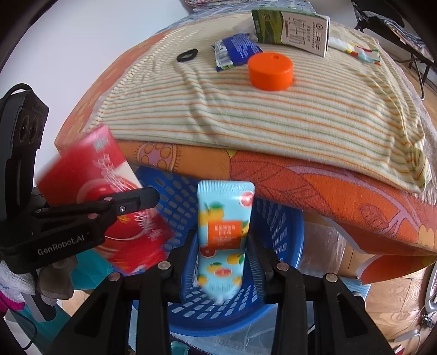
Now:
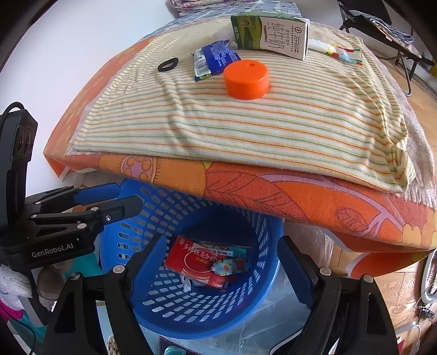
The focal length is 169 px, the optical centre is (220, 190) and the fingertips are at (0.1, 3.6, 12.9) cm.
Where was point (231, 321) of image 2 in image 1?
[246, 320]
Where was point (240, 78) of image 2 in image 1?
[265, 69]
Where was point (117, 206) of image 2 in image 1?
[132, 197]
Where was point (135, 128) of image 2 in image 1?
[154, 116]
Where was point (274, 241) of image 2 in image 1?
[295, 236]
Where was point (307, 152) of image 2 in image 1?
[333, 146]
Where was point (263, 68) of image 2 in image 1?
[287, 61]
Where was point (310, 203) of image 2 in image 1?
[336, 197]
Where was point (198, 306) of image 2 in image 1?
[208, 302]
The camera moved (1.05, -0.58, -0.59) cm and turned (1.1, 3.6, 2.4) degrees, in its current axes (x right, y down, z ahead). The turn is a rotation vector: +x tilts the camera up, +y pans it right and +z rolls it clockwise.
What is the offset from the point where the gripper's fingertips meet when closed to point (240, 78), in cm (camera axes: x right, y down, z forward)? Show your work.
Match in image 1: (265, 69)
Lens distortion: too large to triangulate
Estimated depth: about 13.2 cm
Right of the camera: about 1.9 cm
Down from the camera: about -10.4 cm
From the fingertips = (right, down, depth) - fingertips = (1.9, -10.4, 13.2) - (0.1, 3.6, 12.9) = (1.8, -14.0, 0.3) cm
Between the fingers? no
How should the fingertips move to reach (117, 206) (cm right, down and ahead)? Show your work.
Match in image 1: (132, 197)
Lens distortion: too large to triangulate
Estimated depth: about 12.0 cm
Right of the camera: about -8.5 cm
Down from the camera: about 1.4 cm
From the fingertips = (right, down, depth) - fingertips = (-8.5, 1.4, 12.0) - (0.1, 3.6, 12.9) = (-8.6, -2.2, -0.9) cm
Between the fingers? no
